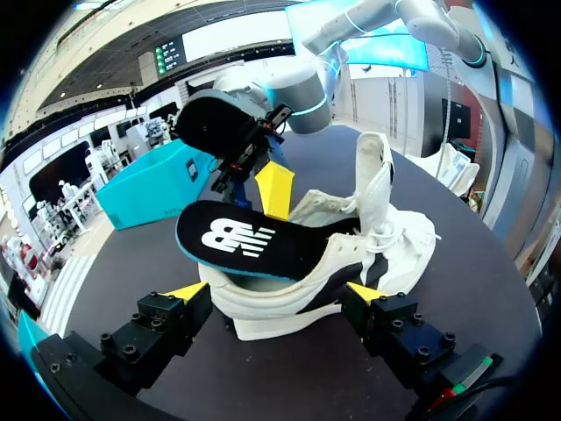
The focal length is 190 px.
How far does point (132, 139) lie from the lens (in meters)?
4.730

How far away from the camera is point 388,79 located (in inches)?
95.55

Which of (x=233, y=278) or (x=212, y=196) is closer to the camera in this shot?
(x=233, y=278)

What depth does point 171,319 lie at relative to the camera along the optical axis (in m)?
0.058

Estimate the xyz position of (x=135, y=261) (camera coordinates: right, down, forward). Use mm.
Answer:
(-301, 99, 296)

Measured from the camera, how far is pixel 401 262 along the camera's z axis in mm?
153

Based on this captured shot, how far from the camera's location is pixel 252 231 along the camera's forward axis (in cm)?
13.0

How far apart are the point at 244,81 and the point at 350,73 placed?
5052 millimetres

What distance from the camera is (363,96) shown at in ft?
11.644

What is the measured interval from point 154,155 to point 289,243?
0.774m

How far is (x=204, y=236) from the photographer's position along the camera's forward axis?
10.6cm

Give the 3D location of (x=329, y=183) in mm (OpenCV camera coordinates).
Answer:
(115, -71, 409)

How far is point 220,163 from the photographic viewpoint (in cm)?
20.3

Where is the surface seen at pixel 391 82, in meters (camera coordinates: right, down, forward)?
(2.185, -2.576, 2.395)

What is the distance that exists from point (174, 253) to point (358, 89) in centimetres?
513.5

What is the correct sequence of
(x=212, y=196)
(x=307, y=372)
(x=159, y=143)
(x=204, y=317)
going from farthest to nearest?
(x=159, y=143) > (x=212, y=196) > (x=307, y=372) > (x=204, y=317)

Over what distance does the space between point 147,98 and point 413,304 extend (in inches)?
338.01

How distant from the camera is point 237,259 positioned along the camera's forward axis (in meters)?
0.109

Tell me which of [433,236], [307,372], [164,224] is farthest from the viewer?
[164,224]

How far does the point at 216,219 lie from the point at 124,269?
0.346 metres

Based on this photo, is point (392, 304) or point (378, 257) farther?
point (378, 257)

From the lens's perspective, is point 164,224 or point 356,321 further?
point 164,224

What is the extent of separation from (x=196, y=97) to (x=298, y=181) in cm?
32.4
